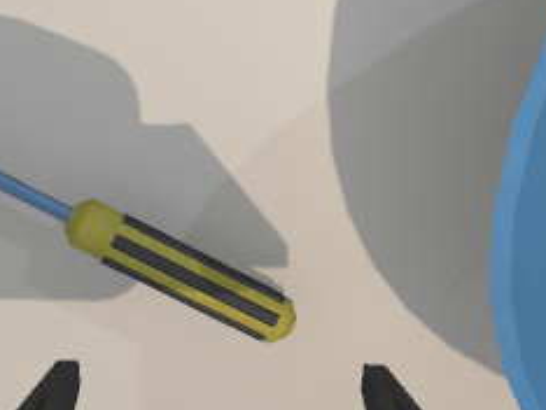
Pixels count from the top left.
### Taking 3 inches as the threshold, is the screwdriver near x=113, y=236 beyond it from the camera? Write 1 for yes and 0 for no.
1

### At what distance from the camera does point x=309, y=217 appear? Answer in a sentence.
The depth of point x=309, y=217 is 6.3 inches.

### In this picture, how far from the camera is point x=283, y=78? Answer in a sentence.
Point x=283, y=78 is at a depth of 5.9 inches.

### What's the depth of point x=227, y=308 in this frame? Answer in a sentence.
Seen from the camera, point x=227, y=308 lies at a depth of 6.1 inches.

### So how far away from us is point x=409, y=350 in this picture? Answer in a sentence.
Along the camera's viewing axis, point x=409, y=350 is 6.9 inches out.

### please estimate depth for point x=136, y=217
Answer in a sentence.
The camera is separated from point x=136, y=217 by 6.3 inches.

